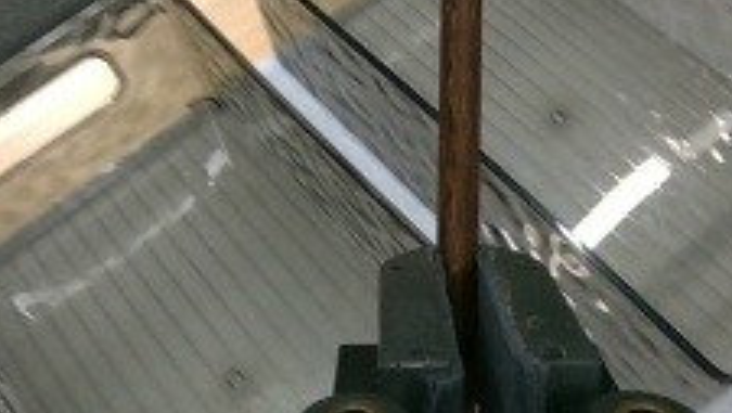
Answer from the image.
Q1. Which lies at a shorter distance from the camera: the point at (382, 1) or the point at (92, 24)?
Options: the point at (382, 1) | the point at (92, 24)
A1. the point at (92, 24)

Q2. Find the distance between the point at (79, 95) and the camera.
Options: 12.2 in | 36.2 in | 21.0 in
A2. 12.2 in

Q3. camera to the point at (557, 108) distance pls
Options: 27.9 in | 59.7 in | 13.0 in
A3. 13.0 in

Q4. Please report the distance between the lens and the point at (492, 278).
Options: 1.6 in | 2.3 in | 3.5 in | 1.0 in
A4. 3.5 in

Q5. Give the depth of the point at (193, 291) relative to the camera.
Options: 3.2 in | 1.6 in | 6.2 in | 12.0 in
A5. 12.0 in

